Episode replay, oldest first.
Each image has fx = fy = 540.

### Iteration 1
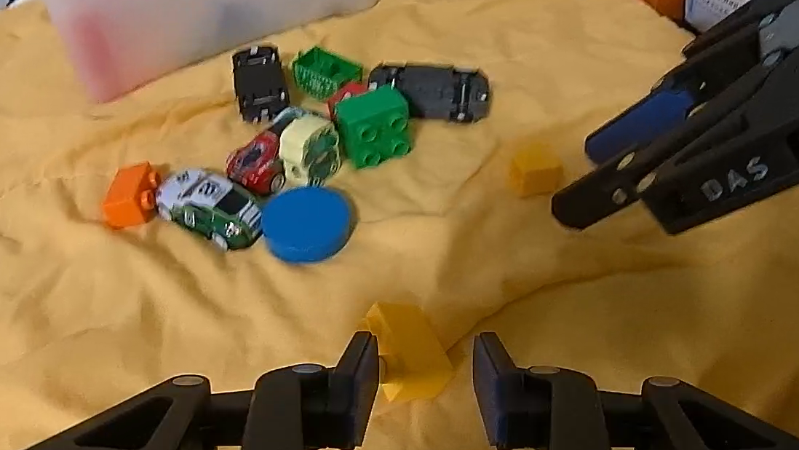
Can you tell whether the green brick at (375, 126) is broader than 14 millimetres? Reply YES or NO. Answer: YES
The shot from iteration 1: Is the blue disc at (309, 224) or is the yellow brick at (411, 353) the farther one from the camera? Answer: Farther: the blue disc

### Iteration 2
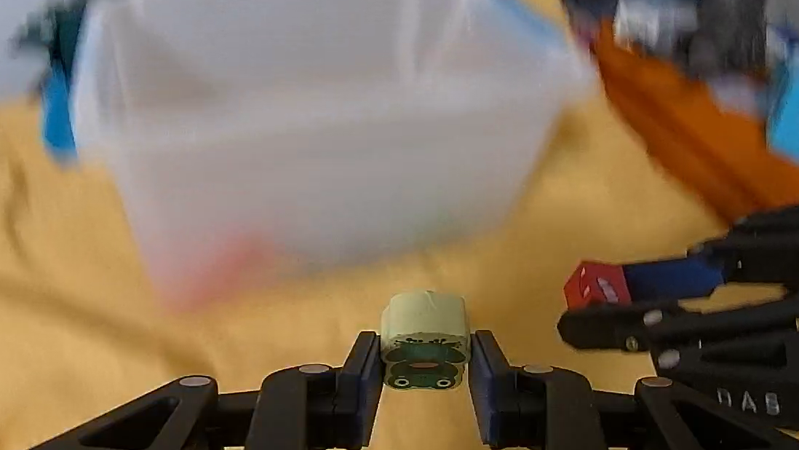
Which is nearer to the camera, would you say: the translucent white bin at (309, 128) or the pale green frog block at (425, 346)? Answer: the pale green frog block
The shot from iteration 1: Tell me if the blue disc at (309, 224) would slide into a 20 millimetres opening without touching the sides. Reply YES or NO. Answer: NO
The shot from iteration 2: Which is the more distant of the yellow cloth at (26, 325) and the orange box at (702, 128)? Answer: The orange box is the more distant one.
